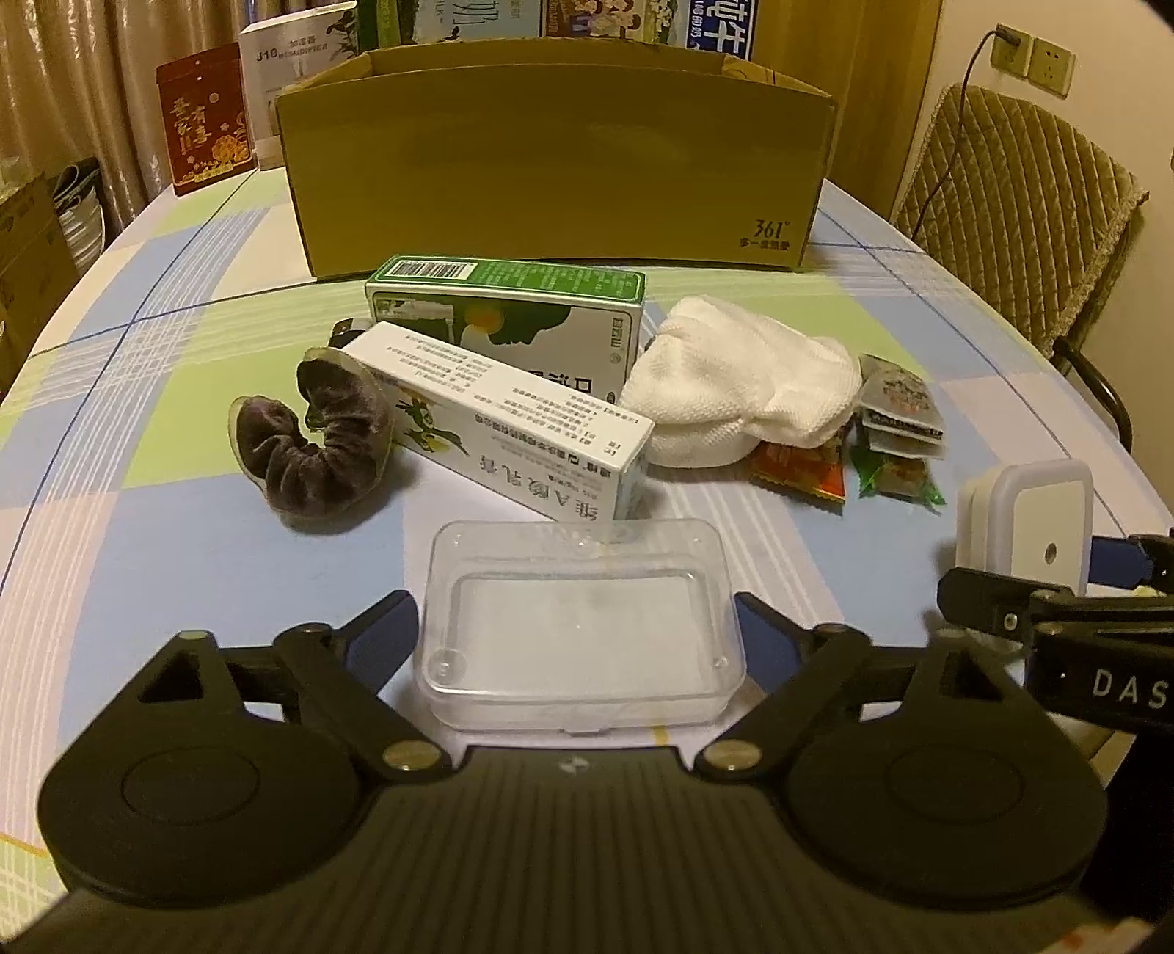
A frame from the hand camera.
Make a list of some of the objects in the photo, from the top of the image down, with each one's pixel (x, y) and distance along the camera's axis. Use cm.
1. green and white box: [278, 53], 40.2 cm
2. red paper bag: [202, 97], 40.6 cm
3. brown cardboard box: [557, 148], 27.6 cm
4. green and white box: [576, 327], 21.1 cm
5. white cloth: [718, 379], 19.1 cm
6. small snack packet: [893, 398], 20.1 cm
7. small snack packet: [891, 443], 19.9 cm
8. green and white box: [560, 453], 17.5 cm
9. small snack packet: [818, 472], 20.7 cm
10. brown velvet scrunchie: [297, 476], 17.6 cm
11. small snack packet: [908, 478], 20.3 cm

